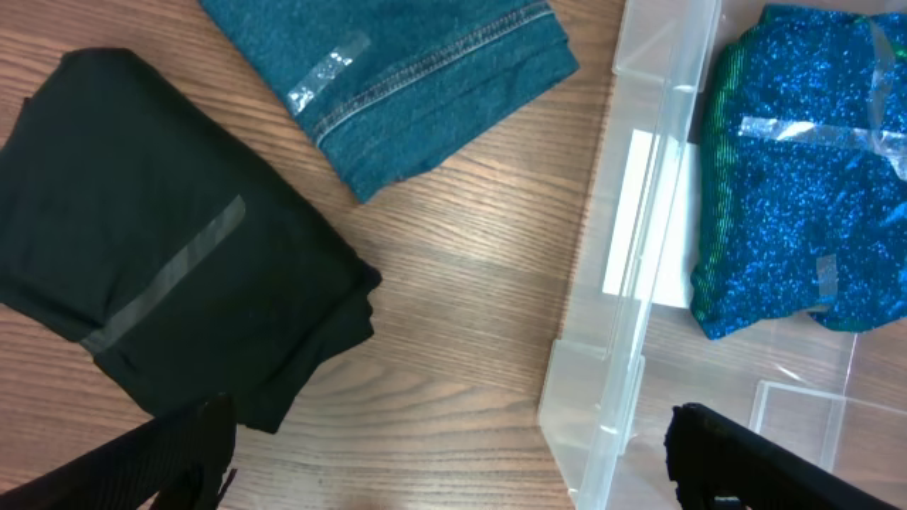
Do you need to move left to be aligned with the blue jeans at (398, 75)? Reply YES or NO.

YES

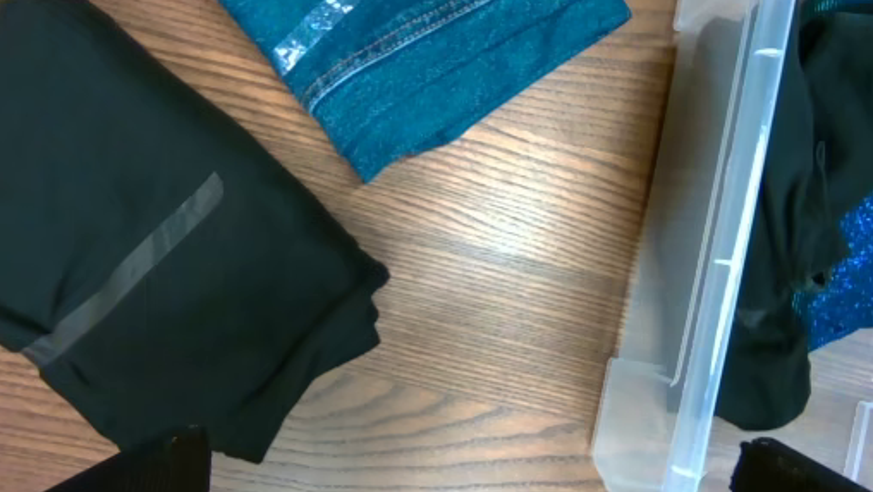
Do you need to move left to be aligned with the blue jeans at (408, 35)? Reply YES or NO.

YES

